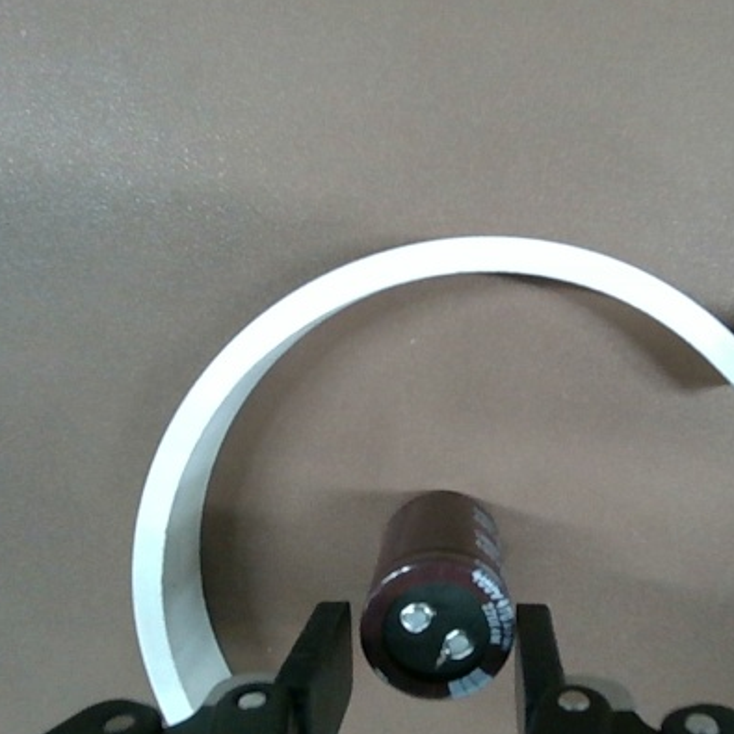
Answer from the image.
What's the actual width across the capacitor? Round it.
0.03 meters
What distance separates the capacitor at (439, 597) from the white curved clamp at (248, 378)? Round it.
0.06 meters
Compute the depth of the capacitor in camera coordinates. Round it.
0.14 meters
